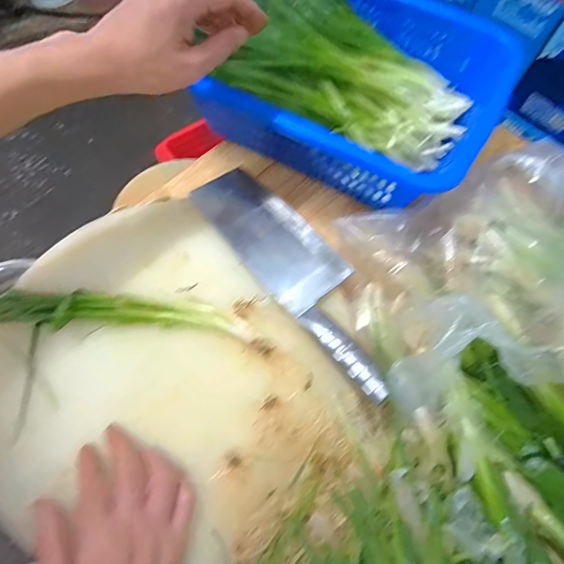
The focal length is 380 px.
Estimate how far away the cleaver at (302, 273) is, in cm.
41.0
